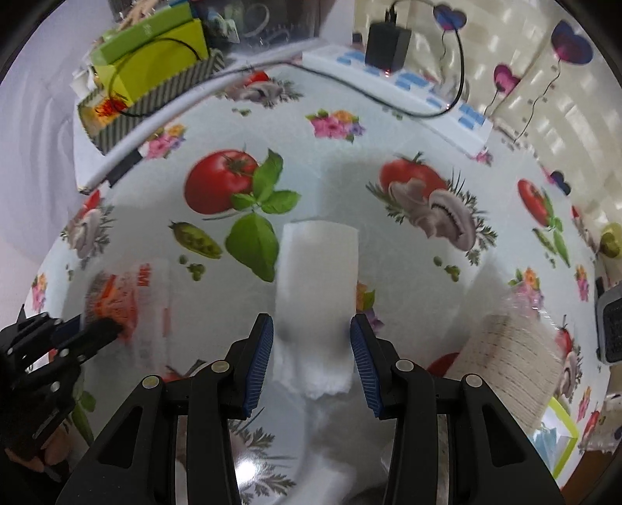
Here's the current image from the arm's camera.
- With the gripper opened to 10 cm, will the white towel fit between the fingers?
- yes
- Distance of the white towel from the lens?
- 13.5 cm
